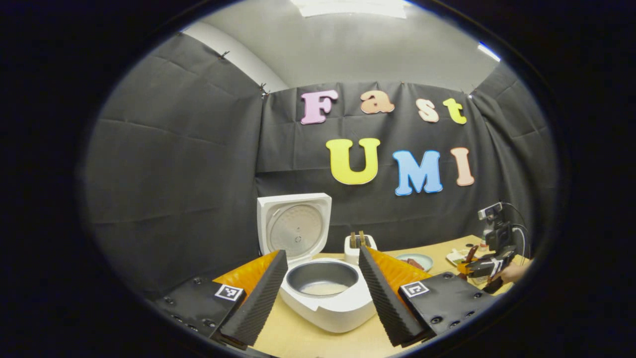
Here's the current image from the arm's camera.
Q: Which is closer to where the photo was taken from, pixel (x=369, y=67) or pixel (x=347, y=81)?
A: pixel (x=347, y=81)
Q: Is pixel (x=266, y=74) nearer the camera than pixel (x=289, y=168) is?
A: no
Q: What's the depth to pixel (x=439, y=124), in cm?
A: 85.2 centimetres
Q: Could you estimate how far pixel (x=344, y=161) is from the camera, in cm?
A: 101.3 centimetres
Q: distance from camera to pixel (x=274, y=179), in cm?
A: 109.0 centimetres
